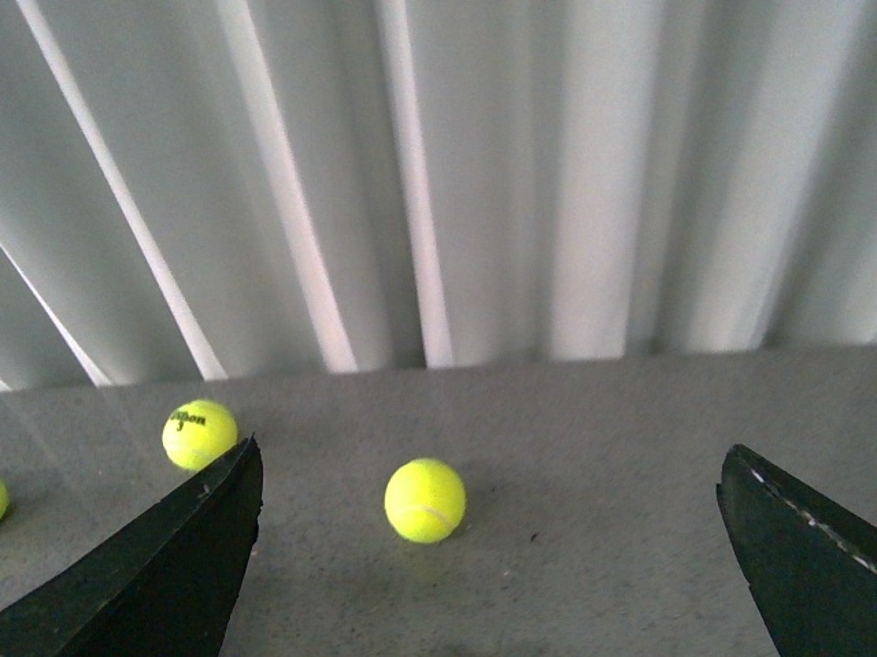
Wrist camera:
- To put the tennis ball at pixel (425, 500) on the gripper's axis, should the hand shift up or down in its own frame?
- Go down.
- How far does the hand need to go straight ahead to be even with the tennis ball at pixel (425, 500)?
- About 239 millimetres along the axis.
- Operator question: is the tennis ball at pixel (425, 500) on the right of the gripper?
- no
